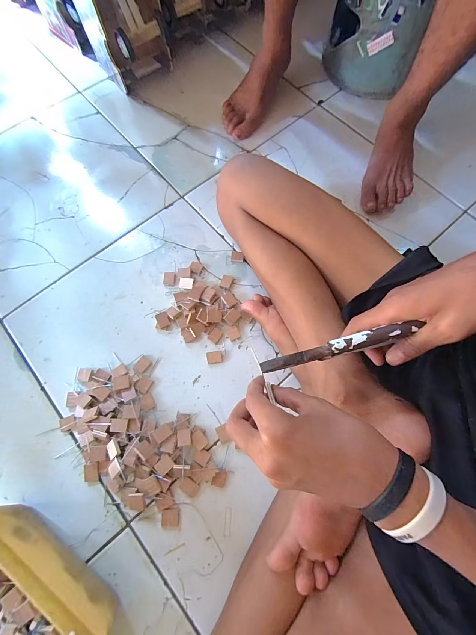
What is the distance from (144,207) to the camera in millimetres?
559

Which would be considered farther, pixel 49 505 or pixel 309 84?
pixel 309 84

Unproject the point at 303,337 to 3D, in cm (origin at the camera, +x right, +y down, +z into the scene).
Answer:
(9.0, 2.7, 37.8)

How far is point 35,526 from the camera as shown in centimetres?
35.9

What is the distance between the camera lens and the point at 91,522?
389mm

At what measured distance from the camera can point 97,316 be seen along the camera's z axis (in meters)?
0.48

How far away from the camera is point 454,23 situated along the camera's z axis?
1.107 ft

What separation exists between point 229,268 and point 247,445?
0.34 m

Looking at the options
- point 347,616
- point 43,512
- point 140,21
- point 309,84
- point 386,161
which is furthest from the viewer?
point 309,84

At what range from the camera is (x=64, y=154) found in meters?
0.60

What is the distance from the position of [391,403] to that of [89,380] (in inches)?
17.00

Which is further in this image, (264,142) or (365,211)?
(264,142)

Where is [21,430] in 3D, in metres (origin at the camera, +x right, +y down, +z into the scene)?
(-0.336, 0.175, 0.430)

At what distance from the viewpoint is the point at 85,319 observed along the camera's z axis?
482mm

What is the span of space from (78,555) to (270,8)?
2.966ft

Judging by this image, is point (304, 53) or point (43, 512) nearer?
point (43, 512)

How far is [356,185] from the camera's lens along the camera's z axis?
1.816 ft

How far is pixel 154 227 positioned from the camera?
1.774 feet

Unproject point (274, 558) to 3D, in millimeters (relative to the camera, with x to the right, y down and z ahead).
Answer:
(40, 264, 305)

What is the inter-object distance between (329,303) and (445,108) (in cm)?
60.3

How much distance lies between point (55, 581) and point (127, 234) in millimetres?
505

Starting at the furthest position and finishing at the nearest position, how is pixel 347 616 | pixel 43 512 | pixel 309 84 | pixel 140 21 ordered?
pixel 309 84, pixel 140 21, pixel 43 512, pixel 347 616

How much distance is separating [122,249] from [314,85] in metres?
0.59
